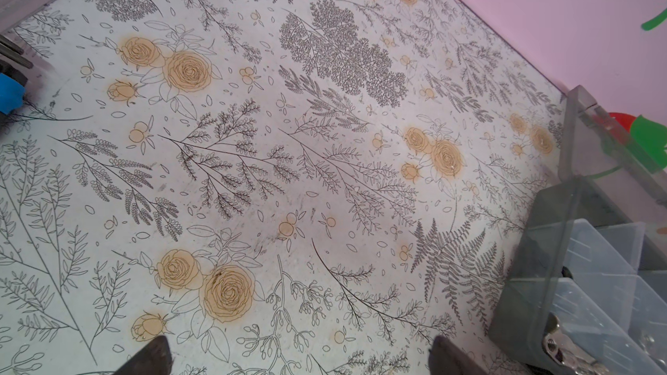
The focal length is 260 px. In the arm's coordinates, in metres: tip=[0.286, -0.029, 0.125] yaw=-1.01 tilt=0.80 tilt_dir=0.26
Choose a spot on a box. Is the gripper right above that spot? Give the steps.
Box: pixel (527, 278)
Where the gripper would land: (254, 316)
Error right in the image ≈ 0.256 m
Error up in the image ≈ 0.026 m
Image right, in the arm's axes = (cos(yaw), sin(yaw)) = (cos(-1.01), sin(-1.01)) = (0.532, -0.847)
Image up, in the arm's axes = (-sin(yaw), cos(yaw)) = (0.847, 0.532)
Move = error right × image right + error up × image up = 0.256 × (0.532, -0.847) + 0.026 × (0.847, 0.532) = (0.158, -0.203) m
New position = tip + move = (0.286, -0.029) + (0.158, -0.203) = (0.444, -0.232) m
Distance to move = √(0.158² + (-0.203)²) = 0.257 m
Lined up (within 0.02 m)? 0.257 ≥ 0.02, so no
